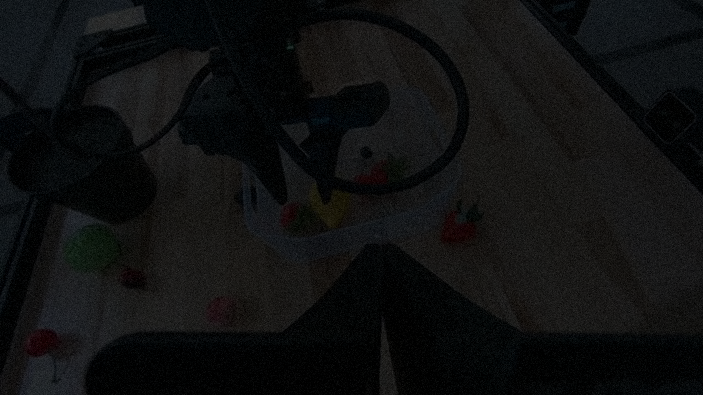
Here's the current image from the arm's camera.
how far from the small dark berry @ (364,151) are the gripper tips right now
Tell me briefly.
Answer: Estimated at 32.2cm.
